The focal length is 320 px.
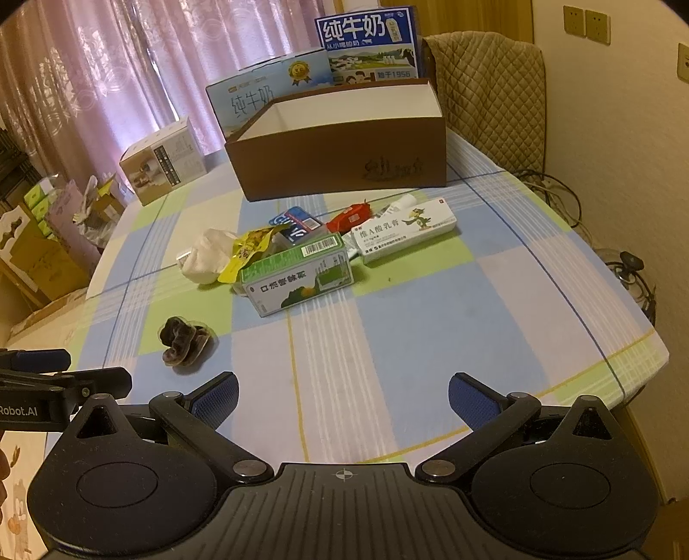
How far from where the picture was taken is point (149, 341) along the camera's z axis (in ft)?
1.231

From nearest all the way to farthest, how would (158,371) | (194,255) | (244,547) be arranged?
(244,547) → (158,371) → (194,255)

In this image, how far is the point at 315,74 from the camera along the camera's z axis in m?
0.586

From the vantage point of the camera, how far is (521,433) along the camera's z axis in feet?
0.228

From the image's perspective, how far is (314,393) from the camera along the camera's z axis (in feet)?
0.952

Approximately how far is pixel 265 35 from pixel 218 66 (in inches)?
11.10

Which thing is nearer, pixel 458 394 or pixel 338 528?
pixel 338 528

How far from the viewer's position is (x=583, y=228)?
0.768 m

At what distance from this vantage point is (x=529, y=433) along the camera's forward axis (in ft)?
0.243

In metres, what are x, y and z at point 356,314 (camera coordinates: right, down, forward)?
(0.014, 0.016, 0.340)

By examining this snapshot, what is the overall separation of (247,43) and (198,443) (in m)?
1.713

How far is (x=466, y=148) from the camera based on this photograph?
0.530 metres

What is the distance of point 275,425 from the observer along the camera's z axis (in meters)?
0.275

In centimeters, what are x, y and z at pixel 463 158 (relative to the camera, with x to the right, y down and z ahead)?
(21.4, -25.1, 50.8)

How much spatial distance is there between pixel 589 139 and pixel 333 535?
3.424 feet

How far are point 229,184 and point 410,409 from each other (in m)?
0.561

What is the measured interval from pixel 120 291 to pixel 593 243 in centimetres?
115.3

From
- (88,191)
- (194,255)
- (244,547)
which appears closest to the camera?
(244,547)

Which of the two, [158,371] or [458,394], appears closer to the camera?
[458,394]

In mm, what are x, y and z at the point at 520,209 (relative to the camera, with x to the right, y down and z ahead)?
(252, -127, 397)

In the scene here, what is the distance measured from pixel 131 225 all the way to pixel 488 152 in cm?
100.1

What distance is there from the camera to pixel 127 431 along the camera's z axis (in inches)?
2.35

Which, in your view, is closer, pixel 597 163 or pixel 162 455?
pixel 162 455
